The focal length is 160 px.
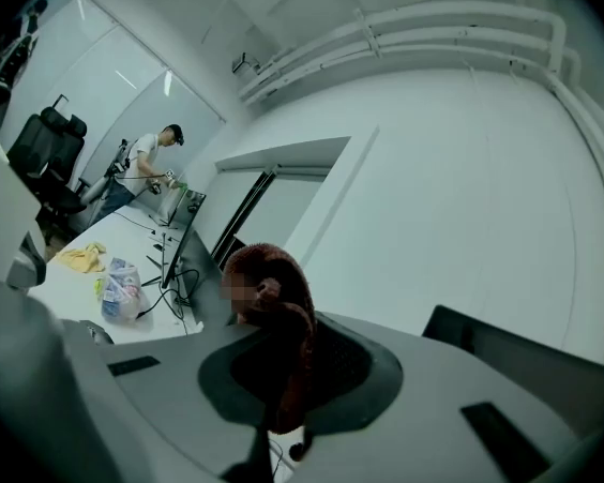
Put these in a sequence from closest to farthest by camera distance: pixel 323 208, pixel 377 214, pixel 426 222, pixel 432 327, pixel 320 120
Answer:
pixel 432 327, pixel 426 222, pixel 377 214, pixel 323 208, pixel 320 120

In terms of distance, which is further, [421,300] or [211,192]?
[211,192]

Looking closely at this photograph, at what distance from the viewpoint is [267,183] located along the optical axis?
1223 mm

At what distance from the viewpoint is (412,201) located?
39.8 centimetres

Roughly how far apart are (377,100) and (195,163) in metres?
2.282

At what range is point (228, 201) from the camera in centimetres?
143.4

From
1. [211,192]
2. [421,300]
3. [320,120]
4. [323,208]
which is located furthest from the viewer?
[211,192]

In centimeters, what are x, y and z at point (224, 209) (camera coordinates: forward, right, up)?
(141.3, -72.4, 29.3)

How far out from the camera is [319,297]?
44.2 cm

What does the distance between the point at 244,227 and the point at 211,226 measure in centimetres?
52.2

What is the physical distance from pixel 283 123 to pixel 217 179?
1235 mm

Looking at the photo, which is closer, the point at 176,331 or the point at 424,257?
the point at 424,257

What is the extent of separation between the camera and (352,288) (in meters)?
0.402

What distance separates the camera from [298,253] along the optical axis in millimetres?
512

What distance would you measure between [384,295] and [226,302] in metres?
0.459

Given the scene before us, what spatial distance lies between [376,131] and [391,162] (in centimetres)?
21.8

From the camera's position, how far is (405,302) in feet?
1.049

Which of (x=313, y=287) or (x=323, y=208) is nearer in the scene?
(x=313, y=287)

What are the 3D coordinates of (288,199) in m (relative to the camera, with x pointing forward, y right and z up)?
(1.000, -0.086, 0.264)

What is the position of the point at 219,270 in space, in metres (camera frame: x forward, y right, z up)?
(0.583, -0.317, -0.112)

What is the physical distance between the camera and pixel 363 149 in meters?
0.554

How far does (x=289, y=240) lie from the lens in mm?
554

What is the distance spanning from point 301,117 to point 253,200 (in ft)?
2.619
